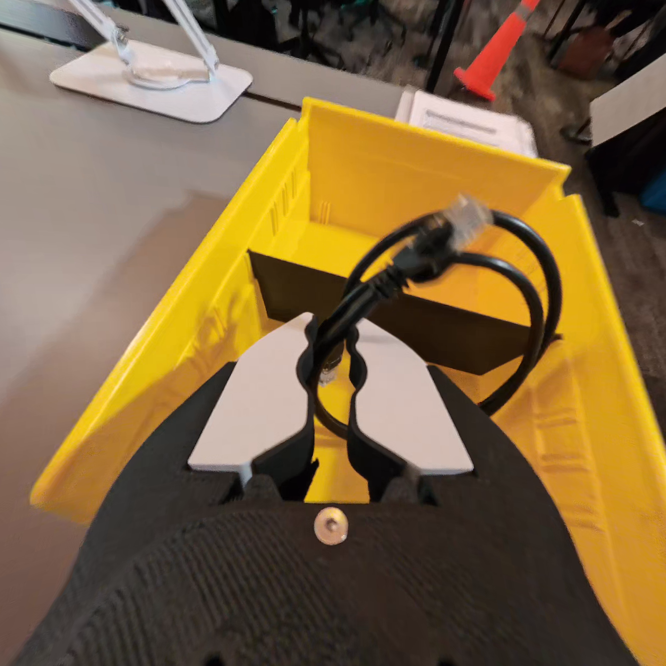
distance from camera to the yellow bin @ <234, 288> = 166 mm
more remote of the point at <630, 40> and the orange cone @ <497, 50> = the point at <630, 40>
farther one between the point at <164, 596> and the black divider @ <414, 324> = the black divider @ <414, 324>
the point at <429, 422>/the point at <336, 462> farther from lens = the point at <336, 462>
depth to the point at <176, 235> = 268 mm
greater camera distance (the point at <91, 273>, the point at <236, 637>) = the point at <91, 273>
